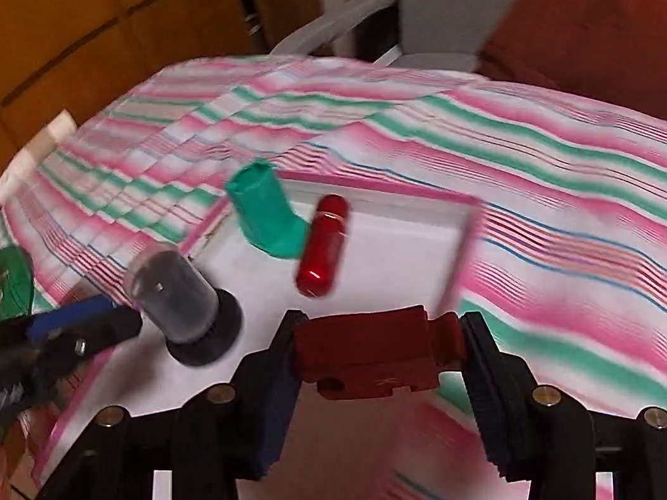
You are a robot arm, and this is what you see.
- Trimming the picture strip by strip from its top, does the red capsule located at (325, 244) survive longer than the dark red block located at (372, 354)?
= no
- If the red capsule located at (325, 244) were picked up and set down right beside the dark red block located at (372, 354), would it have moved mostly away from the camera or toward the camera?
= toward the camera
